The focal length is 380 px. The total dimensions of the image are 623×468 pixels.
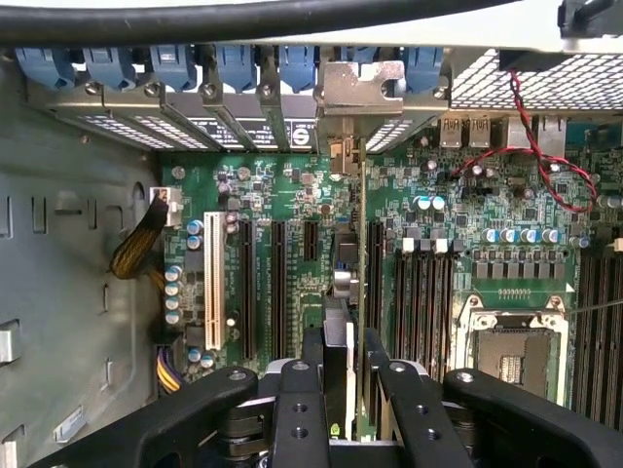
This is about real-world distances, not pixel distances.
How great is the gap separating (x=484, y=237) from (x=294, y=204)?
0.409 feet

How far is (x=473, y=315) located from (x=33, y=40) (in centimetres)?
25.6

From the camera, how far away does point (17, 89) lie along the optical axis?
12.9 cm

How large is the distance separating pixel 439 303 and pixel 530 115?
125mm

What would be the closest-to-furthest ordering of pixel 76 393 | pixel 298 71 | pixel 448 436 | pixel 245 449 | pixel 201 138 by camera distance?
pixel 448 436, pixel 245 449, pixel 298 71, pixel 76 393, pixel 201 138

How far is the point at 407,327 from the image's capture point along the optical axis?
0.253m

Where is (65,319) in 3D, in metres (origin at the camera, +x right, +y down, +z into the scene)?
(-0.103, 0.034, 0.160)

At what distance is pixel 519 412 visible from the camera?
0.087m

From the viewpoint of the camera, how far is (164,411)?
87 millimetres

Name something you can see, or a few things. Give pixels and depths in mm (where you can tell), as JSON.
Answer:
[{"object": "green motherboard", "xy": [292, 186], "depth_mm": 247}, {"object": "gpu", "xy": [361, 210]}, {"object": "processor socket", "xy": [511, 346], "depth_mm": 254}]

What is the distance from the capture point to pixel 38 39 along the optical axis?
8.5 centimetres

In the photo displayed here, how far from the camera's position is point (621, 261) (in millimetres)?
250

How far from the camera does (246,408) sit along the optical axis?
97 mm

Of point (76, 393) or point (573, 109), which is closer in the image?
point (76, 393)

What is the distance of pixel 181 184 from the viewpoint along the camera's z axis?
0.245 metres

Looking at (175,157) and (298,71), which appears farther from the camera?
(175,157)

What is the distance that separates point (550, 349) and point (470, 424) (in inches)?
7.87

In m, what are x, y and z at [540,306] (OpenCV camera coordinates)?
(0.154, 0.046, 0.255)
